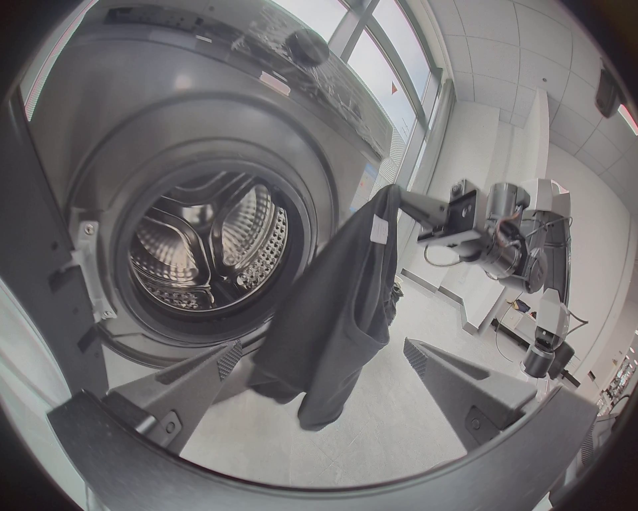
Query: Distance of pixel (211, 182) from the lens in mm? Number only.
Result: 388
Query: What's the range from the camera to pixel (241, 196) in mm? Number only.
Result: 474
Query: From this vantage point, how far off is pixel (187, 164) in mm? Number only.
Result: 141
Query: please estimate depth for pixel (399, 129)
(in mm) Number only.
Result: 1463
Query: How far into the scene is pixel (467, 302), counting from the camera in mm? Number only.
Result: 1736
Query: Could you check which is nearer to the camera, pixel (288, 126) or pixel (367, 144)?
Result: pixel (288, 126)
